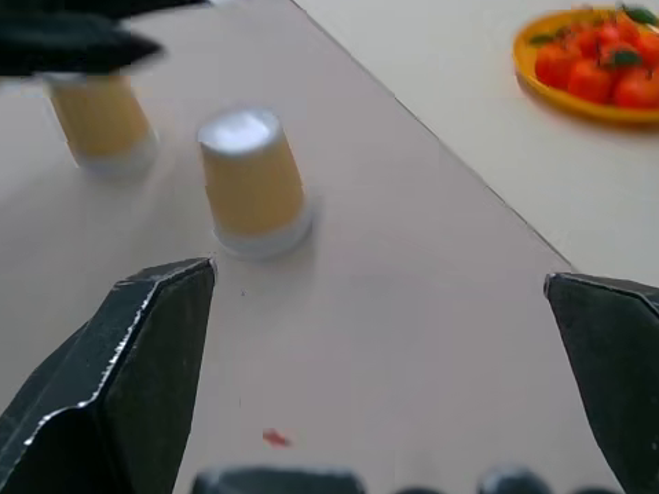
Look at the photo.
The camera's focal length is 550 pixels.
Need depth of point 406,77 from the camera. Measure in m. about 0.53 m
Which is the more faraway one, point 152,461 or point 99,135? point 99,135
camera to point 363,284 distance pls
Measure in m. about 0.35 m
